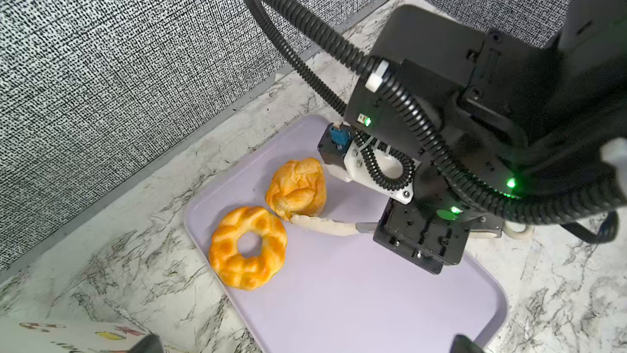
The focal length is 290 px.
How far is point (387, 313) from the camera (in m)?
0.360
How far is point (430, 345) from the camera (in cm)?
34.4
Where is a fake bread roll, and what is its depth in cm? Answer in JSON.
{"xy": [296, 188], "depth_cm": 38.6}
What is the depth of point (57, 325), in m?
0.255
